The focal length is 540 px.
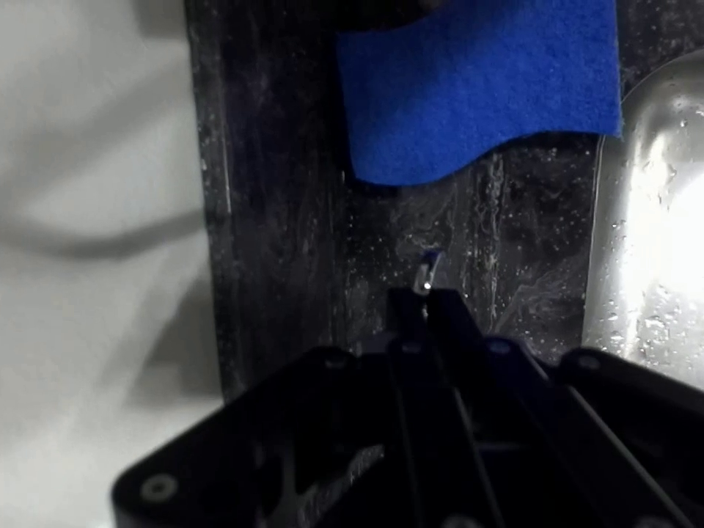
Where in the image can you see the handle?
(425, 273)

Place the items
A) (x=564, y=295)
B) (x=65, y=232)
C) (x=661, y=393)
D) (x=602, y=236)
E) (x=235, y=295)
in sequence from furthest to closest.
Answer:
(x=602, y=236) → (x=564, y=295) → (x=235, y=295) → (x=65, y=232) → (x=661, y=393)

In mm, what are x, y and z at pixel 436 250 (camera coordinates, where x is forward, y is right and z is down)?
(275, 42, -7)

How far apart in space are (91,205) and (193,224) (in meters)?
0.045

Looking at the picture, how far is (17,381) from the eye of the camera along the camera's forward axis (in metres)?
0.137

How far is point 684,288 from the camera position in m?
0.366

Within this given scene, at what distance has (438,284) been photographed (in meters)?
0.281

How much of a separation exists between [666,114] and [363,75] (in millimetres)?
202

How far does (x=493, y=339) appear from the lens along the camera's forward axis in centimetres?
13.3

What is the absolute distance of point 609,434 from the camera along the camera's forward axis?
0.093 m

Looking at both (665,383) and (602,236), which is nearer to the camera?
(665,383)

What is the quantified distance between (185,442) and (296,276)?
0.156m

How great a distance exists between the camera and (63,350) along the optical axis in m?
0.149

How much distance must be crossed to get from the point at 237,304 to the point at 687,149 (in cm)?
29.3

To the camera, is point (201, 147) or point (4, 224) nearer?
point (4, 224)

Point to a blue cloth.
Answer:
[474, 89]

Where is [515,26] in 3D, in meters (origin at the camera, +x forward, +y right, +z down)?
(0.216, 0.064, -0.093)

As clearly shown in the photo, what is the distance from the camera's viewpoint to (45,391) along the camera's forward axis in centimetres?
14.5

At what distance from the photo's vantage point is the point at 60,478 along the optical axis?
0.507 feet
